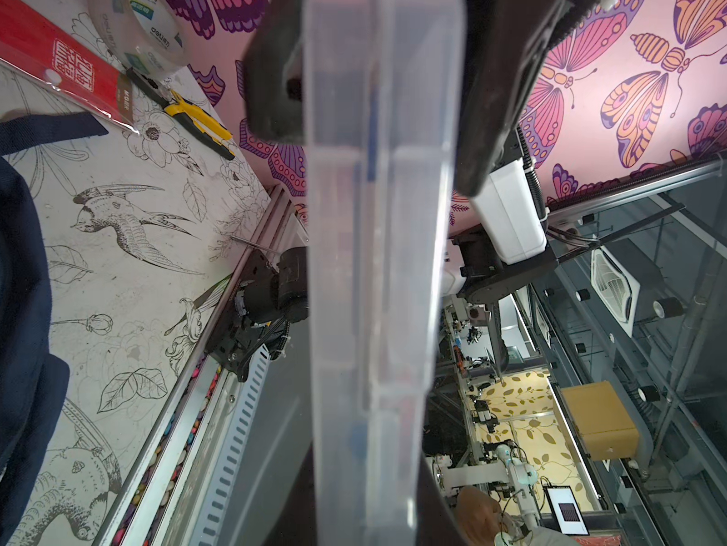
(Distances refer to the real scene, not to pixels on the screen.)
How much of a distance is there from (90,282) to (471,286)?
433mm

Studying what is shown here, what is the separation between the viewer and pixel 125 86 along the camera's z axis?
14.75 inches

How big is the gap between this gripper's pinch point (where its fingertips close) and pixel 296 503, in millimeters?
31

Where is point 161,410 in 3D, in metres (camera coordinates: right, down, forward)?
(-0.213, 0.135, 0.326)

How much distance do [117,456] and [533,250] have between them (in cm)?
46.8

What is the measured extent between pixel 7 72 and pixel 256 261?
325 millimetres

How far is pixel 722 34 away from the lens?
494 millimetres

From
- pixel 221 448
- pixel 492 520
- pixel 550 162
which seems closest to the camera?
pixel 221 448

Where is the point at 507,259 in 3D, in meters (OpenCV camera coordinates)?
(0.177, -0.017, 0.374)

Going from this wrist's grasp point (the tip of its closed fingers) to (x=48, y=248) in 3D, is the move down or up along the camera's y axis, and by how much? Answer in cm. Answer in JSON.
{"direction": "up", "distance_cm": 6.9}

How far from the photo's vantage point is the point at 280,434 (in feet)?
1.573

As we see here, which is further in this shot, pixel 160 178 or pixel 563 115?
pixel 563 115

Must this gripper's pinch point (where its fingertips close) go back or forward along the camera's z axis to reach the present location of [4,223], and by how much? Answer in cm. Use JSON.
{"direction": "forward", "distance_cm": 9.3}

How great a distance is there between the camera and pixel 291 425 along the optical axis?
51.0 centimetres

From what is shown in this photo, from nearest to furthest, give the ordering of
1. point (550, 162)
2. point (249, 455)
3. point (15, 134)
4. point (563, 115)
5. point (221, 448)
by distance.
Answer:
1. point (15, 134)
2. point (221, 448)
3. point (249, 455)
4. point (563, 115)
5. point (550, 162)

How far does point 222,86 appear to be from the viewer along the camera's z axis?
1.868ft

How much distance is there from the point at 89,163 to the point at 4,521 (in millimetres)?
293

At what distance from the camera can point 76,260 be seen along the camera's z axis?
0.285 metres

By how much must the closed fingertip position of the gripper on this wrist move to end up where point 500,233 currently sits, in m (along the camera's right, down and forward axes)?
(0.150, -0.090, 0.237)

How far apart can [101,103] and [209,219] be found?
0.170 m

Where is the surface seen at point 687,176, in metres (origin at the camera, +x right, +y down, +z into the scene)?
(0.653, -0.183, 0.610)

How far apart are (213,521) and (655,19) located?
3.015 feet

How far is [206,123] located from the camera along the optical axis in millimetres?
491

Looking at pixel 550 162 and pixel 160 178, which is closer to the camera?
pixel 160 178

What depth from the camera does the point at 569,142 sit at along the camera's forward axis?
611 mm

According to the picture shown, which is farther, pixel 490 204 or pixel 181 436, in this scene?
pixel 181 436

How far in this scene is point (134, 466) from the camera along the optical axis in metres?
0.288
